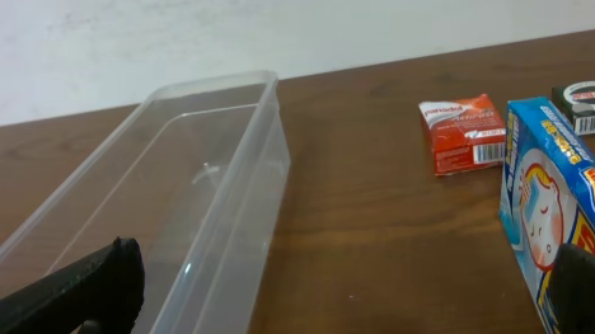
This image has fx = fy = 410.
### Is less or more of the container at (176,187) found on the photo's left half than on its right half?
More.

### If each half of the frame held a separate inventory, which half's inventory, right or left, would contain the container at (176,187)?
Left.

